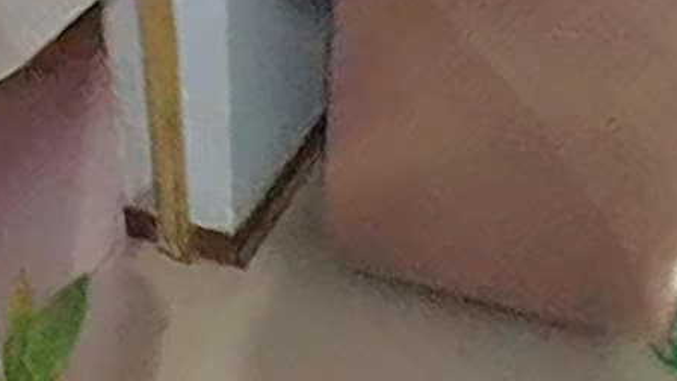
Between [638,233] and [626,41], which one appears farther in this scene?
[638,233]

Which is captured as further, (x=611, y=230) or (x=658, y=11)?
(x=611, y=230)

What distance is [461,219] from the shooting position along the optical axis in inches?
83.02

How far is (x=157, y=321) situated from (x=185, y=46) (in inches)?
22.25

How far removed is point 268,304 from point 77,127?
0.588 m

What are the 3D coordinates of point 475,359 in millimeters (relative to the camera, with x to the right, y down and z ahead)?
(304, 385, 2180)

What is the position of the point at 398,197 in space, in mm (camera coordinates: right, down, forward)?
(124, 17, 2083)

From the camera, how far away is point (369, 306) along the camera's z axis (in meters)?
2.104

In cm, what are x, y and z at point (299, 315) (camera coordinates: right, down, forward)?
(-8.9, 28.2, 211.2)

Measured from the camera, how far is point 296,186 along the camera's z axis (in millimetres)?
2127

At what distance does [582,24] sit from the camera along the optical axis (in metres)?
1.850

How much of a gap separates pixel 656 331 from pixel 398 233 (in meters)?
0.575

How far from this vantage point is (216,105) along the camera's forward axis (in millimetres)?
2023

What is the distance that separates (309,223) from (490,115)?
1.475 ft

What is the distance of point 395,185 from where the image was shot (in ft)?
6.750

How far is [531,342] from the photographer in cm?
217.5

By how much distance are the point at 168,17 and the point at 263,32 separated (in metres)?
0.193

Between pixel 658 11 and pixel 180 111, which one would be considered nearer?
pixel 658 11

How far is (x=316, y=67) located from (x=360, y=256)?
1.456 ft

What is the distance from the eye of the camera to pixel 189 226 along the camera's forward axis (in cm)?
221.1

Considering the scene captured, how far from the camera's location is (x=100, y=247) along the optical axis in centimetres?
223.9
